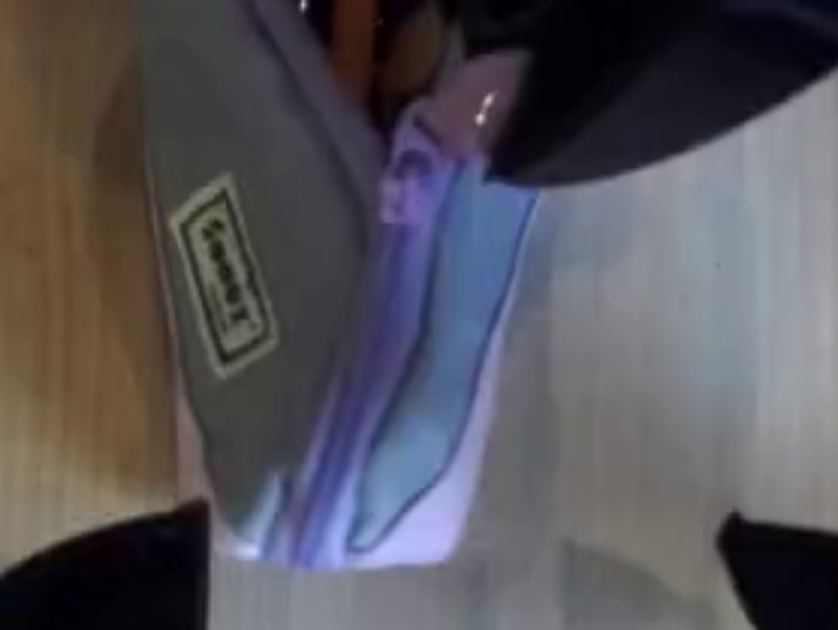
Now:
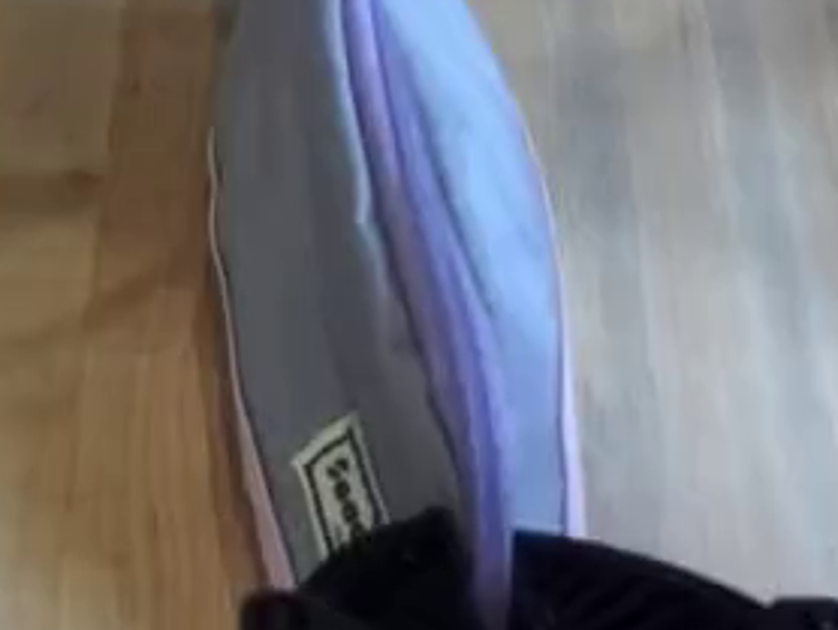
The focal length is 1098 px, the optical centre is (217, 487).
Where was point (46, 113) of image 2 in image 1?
out of view
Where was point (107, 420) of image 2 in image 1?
[23, 109]
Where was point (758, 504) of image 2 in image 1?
[657, 214]
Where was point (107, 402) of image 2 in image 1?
[23, 89]
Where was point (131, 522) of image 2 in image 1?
[45, 215]
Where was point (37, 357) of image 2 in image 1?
out of view
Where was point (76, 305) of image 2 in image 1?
out of view
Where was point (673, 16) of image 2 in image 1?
out of view
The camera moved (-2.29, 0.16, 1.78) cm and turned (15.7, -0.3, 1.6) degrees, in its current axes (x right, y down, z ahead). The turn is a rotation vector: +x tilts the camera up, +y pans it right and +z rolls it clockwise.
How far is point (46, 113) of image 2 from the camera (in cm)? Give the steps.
In image 1: out of view, so can't triangulate
Depth ≈ 34.0 cm
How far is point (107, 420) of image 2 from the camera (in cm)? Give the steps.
In image 1: (23, 109)
Lens distortion: small
Corrected for the turn = (23, 109) rotated by (-15.7, 0.3, -1.6) degrees = (33, 429)
Disparity in x = 33 - 107 = -74 px
Pixels from centre = 33 - 217 = -184 px
Depth = (focal length · move right - pixels from centre · move ahead) / disparity = (1098 · (-2.29) - (-184) · 1.78) / (-74) = (-2514.42 - (-327.52)) / (-74) = -2186.9 / (-74) = 29.6 cm
